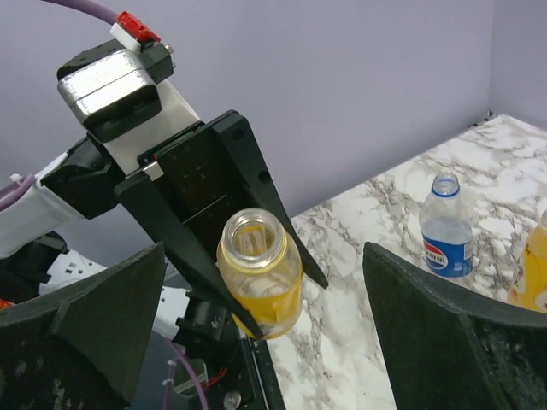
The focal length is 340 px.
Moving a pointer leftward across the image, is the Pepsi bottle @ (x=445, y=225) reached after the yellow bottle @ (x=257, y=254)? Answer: No
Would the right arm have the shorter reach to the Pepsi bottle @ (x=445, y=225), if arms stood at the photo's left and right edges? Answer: Yes
